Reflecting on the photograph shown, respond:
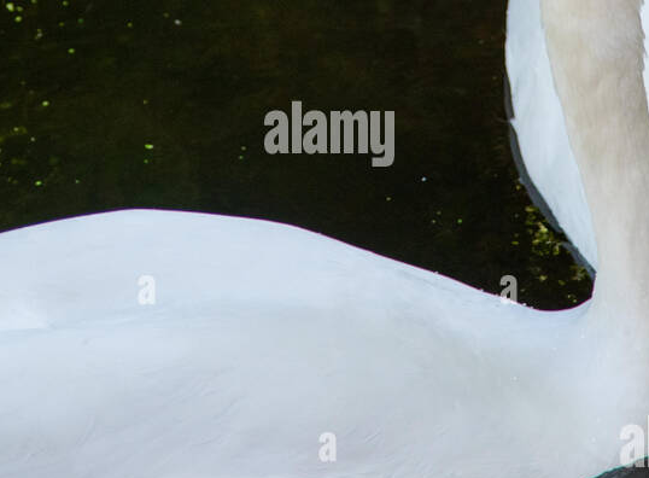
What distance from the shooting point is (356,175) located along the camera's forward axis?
183 inches

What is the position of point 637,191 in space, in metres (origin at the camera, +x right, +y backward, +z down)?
(0.61, -3.72, -0.09)

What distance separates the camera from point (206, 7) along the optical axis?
5.18m

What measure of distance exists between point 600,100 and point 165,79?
5.31 feet

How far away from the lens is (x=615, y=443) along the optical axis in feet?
12.3

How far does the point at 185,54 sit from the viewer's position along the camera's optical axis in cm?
504

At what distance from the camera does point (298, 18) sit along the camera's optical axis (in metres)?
5.14

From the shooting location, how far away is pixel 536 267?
4.38 metres

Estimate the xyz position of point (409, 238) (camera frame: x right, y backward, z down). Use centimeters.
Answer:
(20, -447, 0)

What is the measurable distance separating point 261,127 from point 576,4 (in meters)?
1.42

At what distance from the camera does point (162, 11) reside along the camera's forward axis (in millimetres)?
5167

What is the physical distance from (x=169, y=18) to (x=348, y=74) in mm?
547

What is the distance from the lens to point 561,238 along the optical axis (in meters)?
4.46

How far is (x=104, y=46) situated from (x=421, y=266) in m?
1.19

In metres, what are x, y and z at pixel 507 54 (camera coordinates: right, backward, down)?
(0.47, -4.88, -0.47)

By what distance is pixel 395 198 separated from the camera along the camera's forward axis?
4585mm
